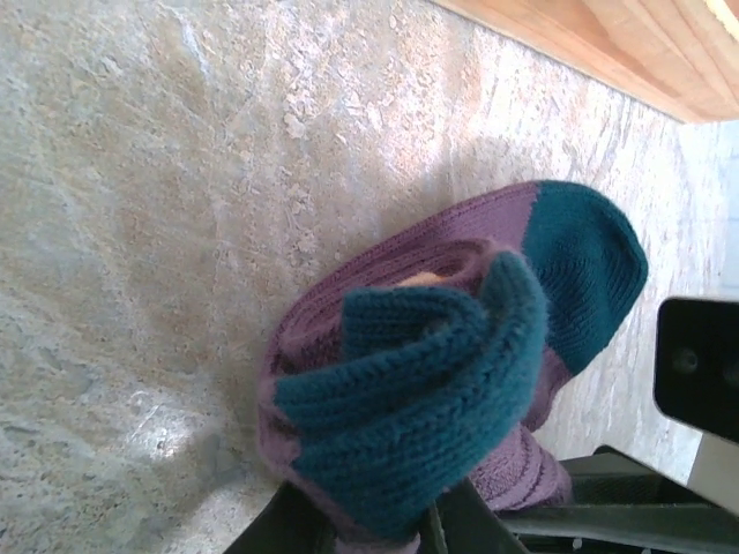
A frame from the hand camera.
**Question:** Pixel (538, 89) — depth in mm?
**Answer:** It's 164 mm away.

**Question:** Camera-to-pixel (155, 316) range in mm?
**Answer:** Maybe 81 mm.

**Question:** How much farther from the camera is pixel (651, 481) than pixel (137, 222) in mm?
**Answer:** Pixel (651, 481) sits 60 mm further back.

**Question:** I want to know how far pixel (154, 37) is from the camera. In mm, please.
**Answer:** It's roughly 77 mm from the lens.

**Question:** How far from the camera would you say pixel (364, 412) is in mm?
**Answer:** 73 mm from the camera.

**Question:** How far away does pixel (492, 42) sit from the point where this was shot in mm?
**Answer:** Somewhere near 142 mm.

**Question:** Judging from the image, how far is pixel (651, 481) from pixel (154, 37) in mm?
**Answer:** That's roughly 173 mm.

